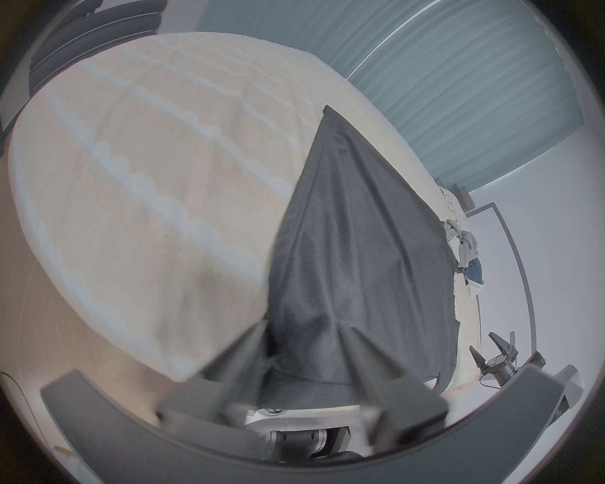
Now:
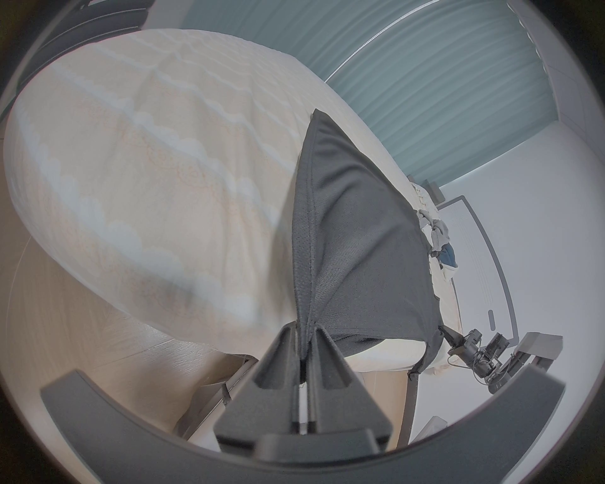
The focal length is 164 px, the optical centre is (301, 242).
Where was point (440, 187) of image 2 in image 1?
[470, 193]
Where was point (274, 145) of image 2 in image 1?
[260, 159]
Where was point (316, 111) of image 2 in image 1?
[327, 108]
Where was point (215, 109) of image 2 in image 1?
[186, 122]
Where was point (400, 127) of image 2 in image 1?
[426, 127]
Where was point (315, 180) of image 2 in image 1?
[312, 202]
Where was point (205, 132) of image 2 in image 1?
[164, 156]
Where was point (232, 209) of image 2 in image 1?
[182, 261]
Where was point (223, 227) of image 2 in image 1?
[169, 287]
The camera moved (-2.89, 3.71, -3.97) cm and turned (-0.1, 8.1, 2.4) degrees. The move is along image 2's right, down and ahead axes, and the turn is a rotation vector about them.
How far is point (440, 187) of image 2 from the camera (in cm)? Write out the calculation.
In image 1: (470, 193)
Lens distortion: too large to triangulate
Depth by eye ≈ 153.7 cm
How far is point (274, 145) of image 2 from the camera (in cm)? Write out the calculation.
In image 1: (260, 159)
Lens distortion: too large to triangulate
Depth by eye ≈ 17.0 cm
